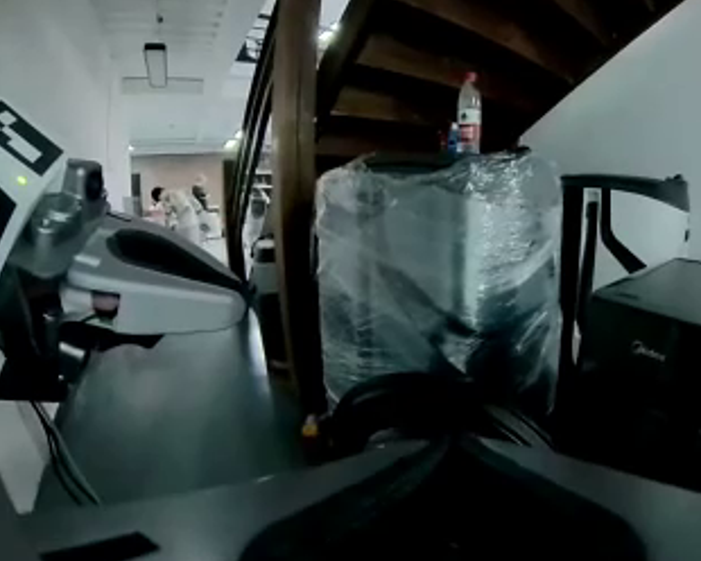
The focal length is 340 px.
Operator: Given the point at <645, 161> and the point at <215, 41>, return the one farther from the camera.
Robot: the point at <215, 41>
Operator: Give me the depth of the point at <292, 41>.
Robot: approx. 1.26 meters
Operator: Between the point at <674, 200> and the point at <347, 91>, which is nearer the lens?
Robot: the point at <674, 200>
